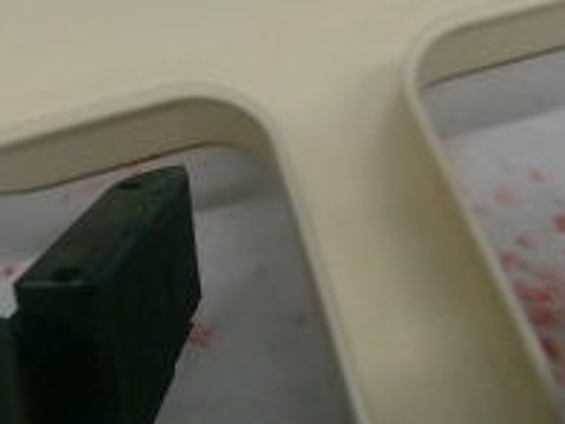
1. Ranking the dustpan at (222,35) and the spot at pixel (554,187) by distance from the camera, which comes out farther? Reply in plain English.
The dustpan at (222,35), it's more distant.
2. Give me the direct distance from the dustpan at (222,35) to the spot at pixel (1,70). Reply in plain English.
The distance is about 4.3 centimetres.
3. Find out if the spot at pixel (1,70) is farther than 9 centimetres from the camera
Yes.
4. Between the spot at pixel (285,4) and the spot at pixel (549,302), which is further from where the shot was taken? Reply in plain English.
The spot at pixel (285,4) is farther.
